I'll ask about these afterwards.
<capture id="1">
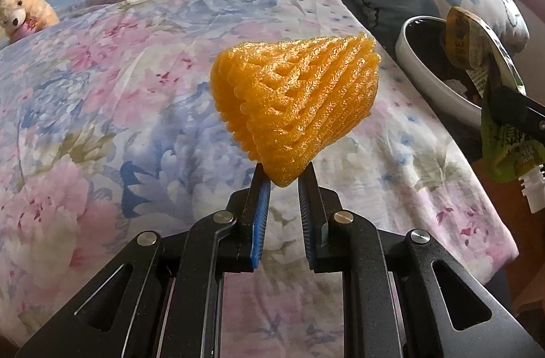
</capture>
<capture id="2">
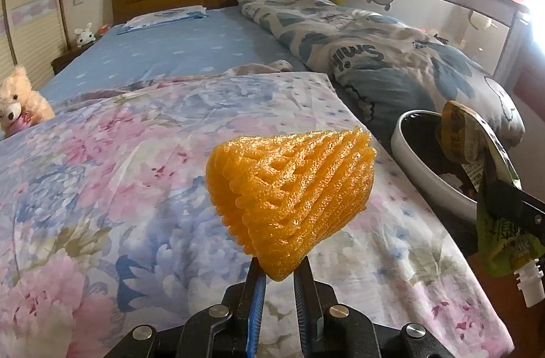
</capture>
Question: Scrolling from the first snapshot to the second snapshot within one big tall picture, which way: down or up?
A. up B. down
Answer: A.

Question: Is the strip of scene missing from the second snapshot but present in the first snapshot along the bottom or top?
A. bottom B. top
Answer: A.

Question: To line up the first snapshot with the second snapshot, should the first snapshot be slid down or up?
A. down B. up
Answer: A.

